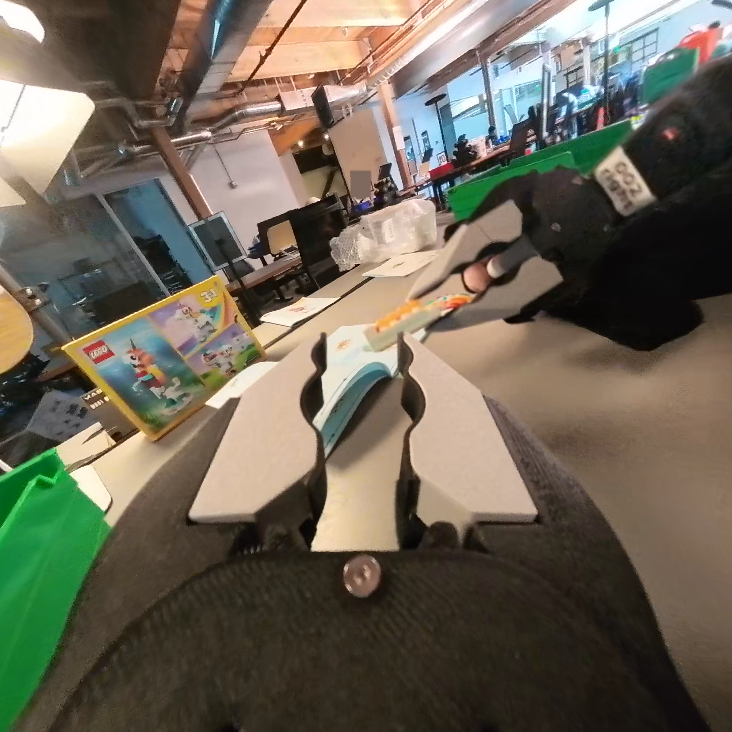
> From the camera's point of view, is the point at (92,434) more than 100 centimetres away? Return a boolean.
False
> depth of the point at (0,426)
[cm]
~397.6 centimetres
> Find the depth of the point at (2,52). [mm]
~332 millimetres
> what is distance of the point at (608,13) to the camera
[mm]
~4070 millimetres
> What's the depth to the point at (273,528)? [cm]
~6.4 centimetres
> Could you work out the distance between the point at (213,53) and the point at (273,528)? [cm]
~465.9 centimetres
